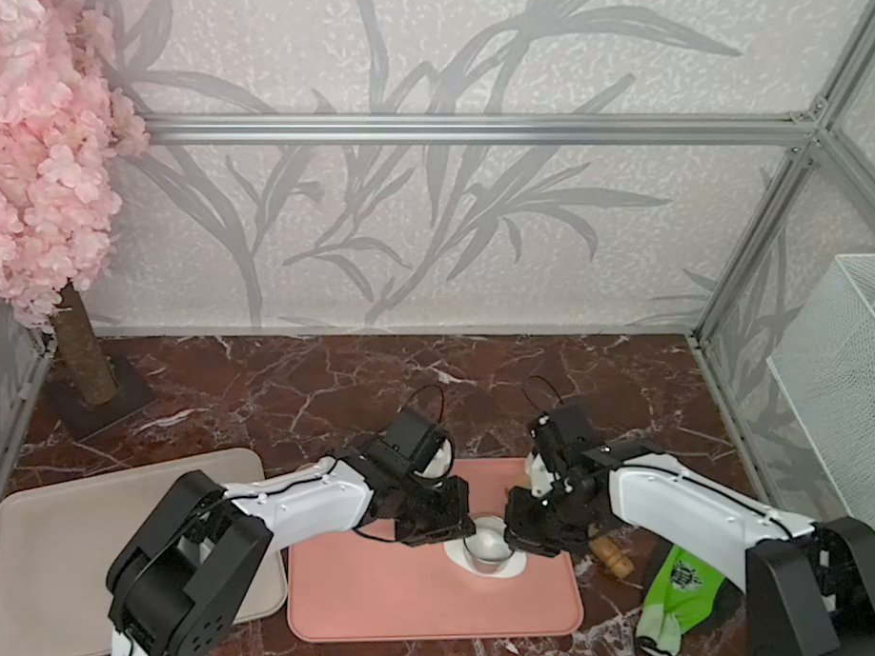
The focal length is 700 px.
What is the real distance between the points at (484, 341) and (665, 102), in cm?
44.4
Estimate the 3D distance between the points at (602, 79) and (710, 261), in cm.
40.5
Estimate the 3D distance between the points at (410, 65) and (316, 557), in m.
0.667
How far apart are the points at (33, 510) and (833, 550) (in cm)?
94.2
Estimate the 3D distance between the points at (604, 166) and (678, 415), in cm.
40.8
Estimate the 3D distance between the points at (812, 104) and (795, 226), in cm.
17.6
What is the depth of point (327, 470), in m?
0.694
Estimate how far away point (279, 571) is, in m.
0.934
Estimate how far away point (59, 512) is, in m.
1.001
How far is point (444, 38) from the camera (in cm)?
89.5
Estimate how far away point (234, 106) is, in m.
0.955
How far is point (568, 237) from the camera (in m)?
1.132
